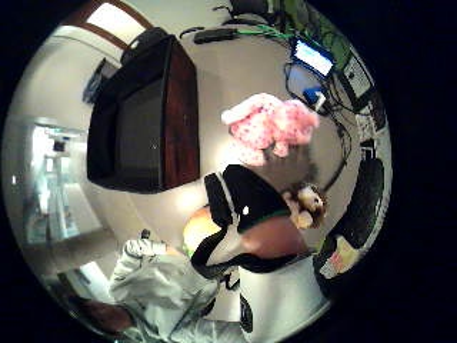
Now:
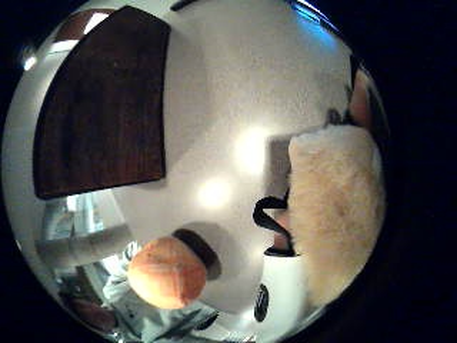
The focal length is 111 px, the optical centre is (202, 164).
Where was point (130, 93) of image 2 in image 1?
[187, 144]
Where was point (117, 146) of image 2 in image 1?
[185, 175]
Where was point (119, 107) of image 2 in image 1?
[185, 153]
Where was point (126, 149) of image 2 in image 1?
[187, 176]
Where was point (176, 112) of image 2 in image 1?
[207, 157]
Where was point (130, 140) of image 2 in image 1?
[188, 171]
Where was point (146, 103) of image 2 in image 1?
[192, 149]
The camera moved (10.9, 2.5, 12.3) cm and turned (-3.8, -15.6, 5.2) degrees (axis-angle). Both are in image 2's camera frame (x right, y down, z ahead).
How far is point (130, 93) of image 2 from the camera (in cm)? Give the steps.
In image 1: (187, 144)
Lens distortion: too large to triangulate
Depth by eye: about 9.8 cm
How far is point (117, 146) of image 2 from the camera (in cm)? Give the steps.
In image 1: (185, 175)
Lens distortion: too large to triangulate
Depth by eye: about 9.0 cm
